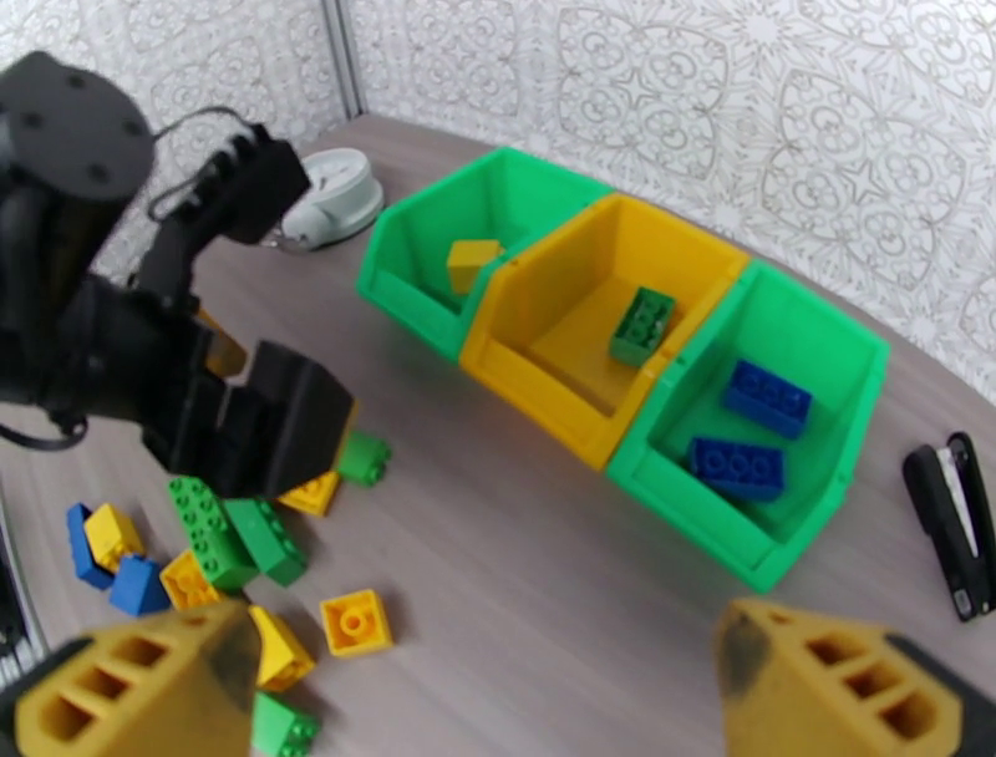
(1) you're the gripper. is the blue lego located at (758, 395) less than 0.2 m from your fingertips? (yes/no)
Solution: no
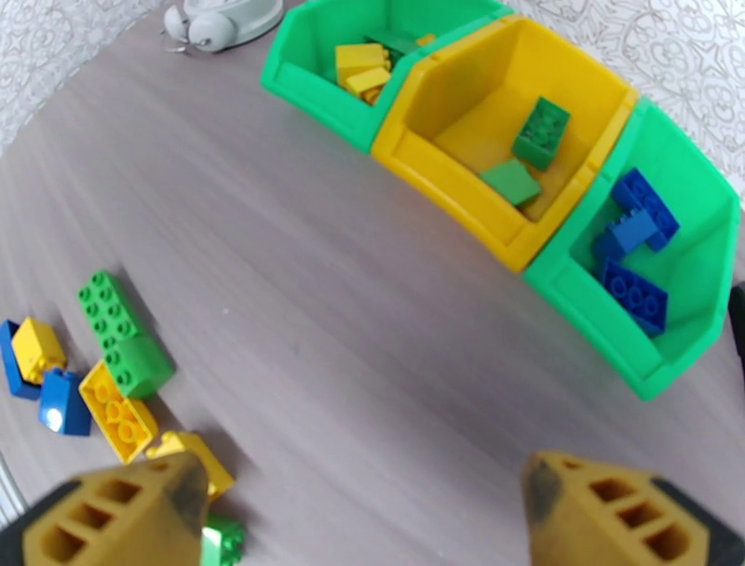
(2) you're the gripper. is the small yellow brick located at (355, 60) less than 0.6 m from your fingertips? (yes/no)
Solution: yes
